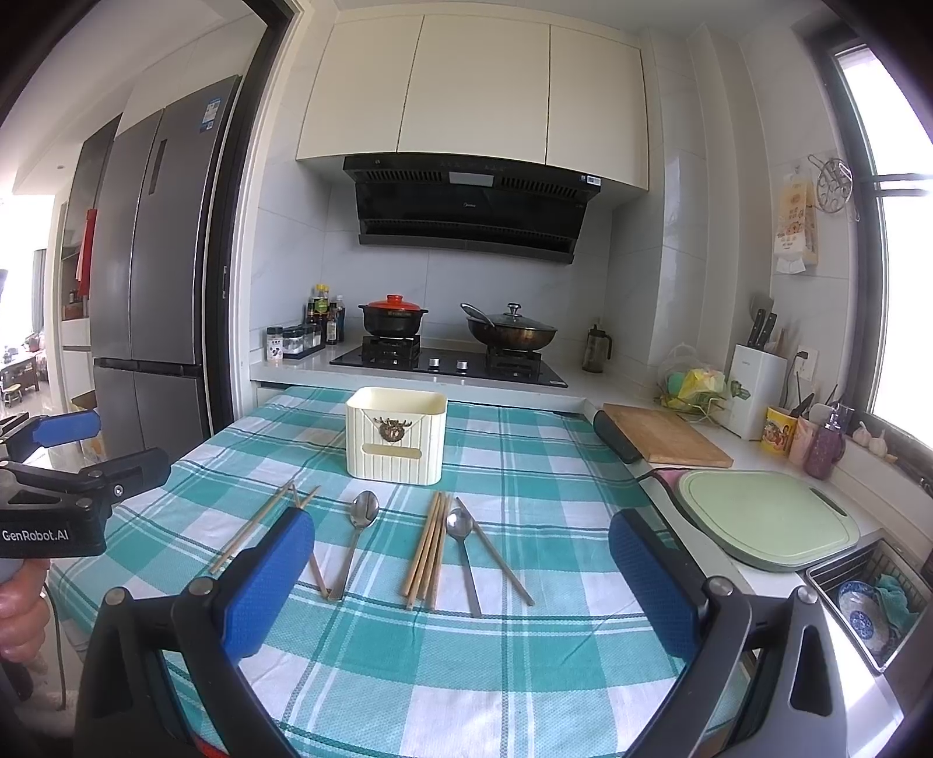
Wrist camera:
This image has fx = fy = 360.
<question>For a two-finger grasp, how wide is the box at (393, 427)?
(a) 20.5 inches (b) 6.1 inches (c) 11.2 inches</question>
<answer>(b)</answer>
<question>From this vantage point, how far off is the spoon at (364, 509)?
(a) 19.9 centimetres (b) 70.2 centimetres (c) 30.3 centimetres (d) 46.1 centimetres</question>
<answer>(d)</answer>
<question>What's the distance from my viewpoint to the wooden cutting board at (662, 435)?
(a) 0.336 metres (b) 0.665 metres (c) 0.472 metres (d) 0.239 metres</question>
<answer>(b)</answer>
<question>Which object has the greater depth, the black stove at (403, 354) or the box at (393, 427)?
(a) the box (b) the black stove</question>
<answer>(b)</answer>
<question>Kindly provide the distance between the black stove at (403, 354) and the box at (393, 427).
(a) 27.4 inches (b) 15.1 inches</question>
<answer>(a)</answer>
